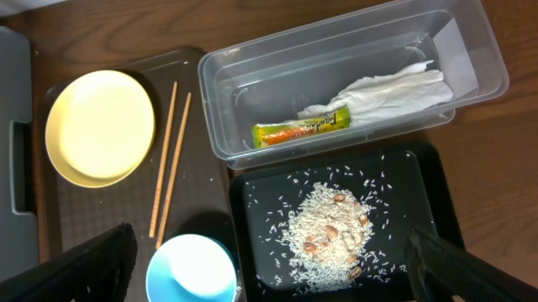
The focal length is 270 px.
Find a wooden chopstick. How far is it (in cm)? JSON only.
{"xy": [187, 104], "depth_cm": 42.2}
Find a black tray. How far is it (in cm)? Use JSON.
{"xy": [417, 198], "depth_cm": 36.1}
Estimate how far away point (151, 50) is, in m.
0.448
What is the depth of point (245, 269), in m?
0.369
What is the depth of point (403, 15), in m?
0.327
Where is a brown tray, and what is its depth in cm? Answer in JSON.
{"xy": [90, 210], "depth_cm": 42.3}
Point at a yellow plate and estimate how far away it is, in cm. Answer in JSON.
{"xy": [99, 130], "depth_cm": 44.0}
